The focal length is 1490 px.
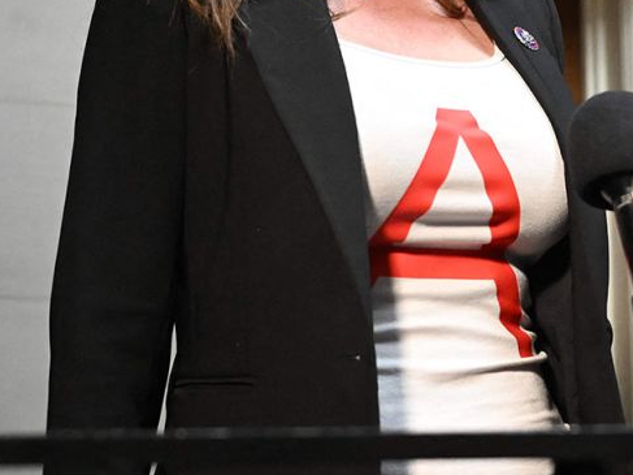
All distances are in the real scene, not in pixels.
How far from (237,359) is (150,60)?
0.29 metres

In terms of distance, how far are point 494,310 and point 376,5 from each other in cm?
37

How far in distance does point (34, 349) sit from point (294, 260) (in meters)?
1.77

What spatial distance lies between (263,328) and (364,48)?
1.05 ft

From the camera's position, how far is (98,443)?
70cm

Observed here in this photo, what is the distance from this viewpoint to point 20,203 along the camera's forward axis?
2.97 metres

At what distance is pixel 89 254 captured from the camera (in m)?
1.29

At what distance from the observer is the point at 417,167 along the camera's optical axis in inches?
53.0

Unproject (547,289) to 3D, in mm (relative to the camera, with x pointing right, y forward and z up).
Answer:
(226, 1458, -50)

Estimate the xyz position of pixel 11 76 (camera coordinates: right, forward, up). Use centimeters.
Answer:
(-61, 299, 32)

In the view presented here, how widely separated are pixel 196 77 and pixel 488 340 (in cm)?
36

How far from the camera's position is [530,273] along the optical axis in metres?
1.47

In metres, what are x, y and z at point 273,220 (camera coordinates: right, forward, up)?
(-0.04, 1.29, 0.01)

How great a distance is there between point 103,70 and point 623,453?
77 centimetres

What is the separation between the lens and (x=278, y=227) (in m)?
1.29

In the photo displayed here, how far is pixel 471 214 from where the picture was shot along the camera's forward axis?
1.36 meters

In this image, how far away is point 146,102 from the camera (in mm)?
1343

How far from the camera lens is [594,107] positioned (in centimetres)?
102
